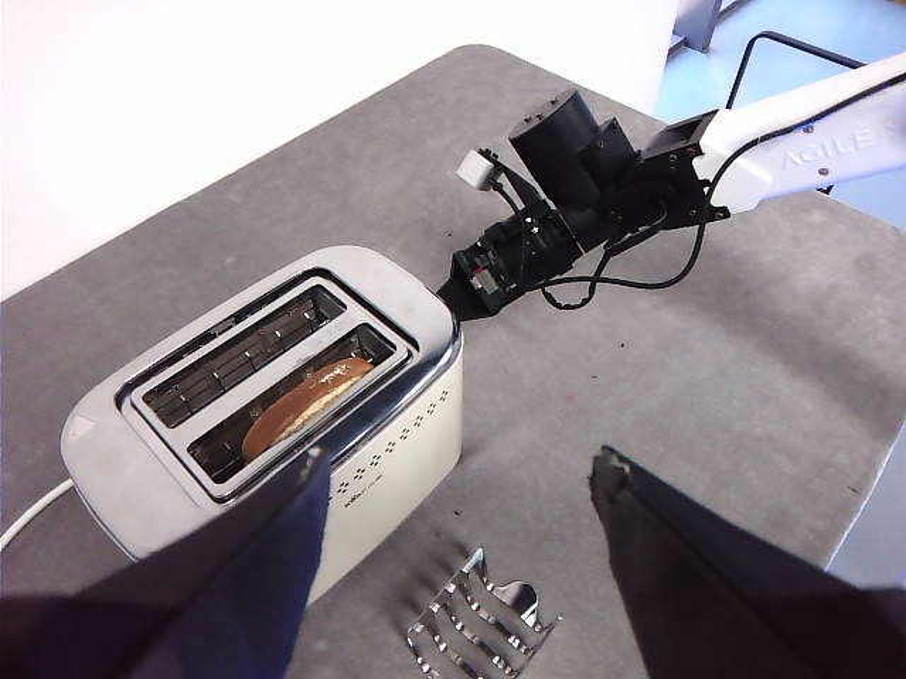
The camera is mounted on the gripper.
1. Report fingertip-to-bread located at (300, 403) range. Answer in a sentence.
Right now, the bread located at (300, 403) is 294 mm from the gripper tips.
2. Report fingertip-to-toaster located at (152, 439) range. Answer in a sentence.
Right now, the toaster located at (152, 439) is 322 mm from the gripper tips.
